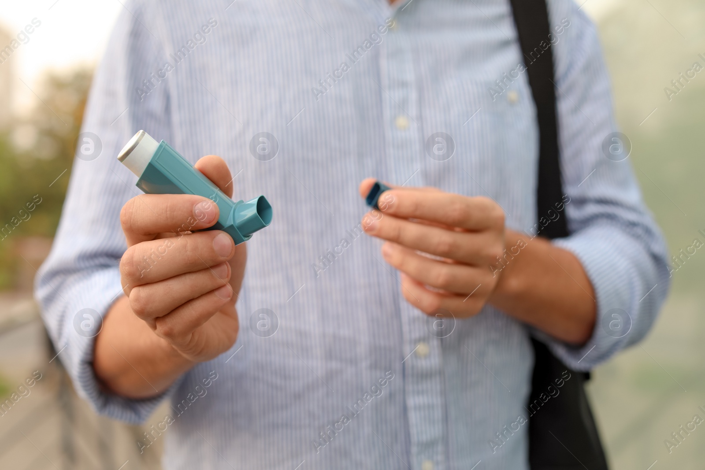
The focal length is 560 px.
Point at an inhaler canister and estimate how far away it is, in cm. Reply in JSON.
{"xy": [191, 181], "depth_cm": 30.2}
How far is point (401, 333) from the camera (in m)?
0.430
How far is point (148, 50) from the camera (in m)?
0.441
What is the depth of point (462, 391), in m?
0.435
